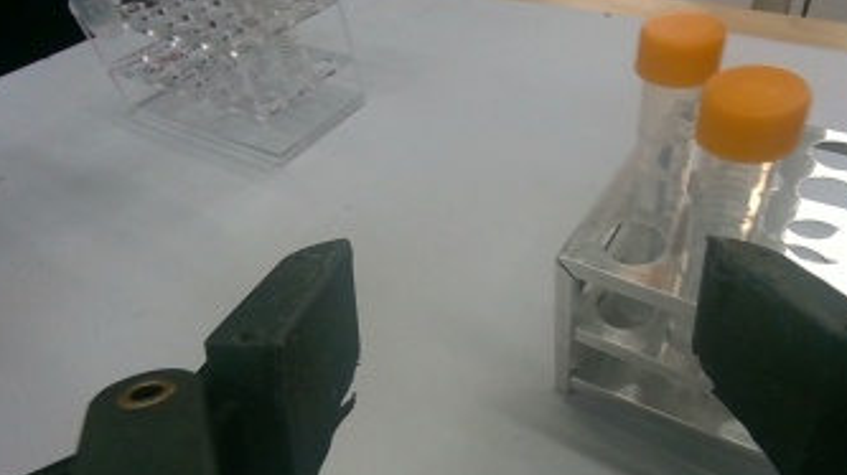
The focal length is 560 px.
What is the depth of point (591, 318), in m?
0.183
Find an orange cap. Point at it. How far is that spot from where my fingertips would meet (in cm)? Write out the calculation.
Where the fingertips would meet: at (531, 314), depth ≈ 11.2 cm
Orange cap: at (756, 97), depth ≈ 10.9 cm
Ahead = object depth − fingertip depth = 10.9 − 11.2 = -0.3 cm
Right of the fingertips ≈ 4.5 cm
Down from the fingertips ≈ -4.3 cm
Total distance = √(ahead² + right² + down²) = √((-0.3)² + 4.5² + (-4.3)²) = 6.2 cm
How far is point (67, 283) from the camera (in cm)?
27.5
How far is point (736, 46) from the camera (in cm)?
39.2
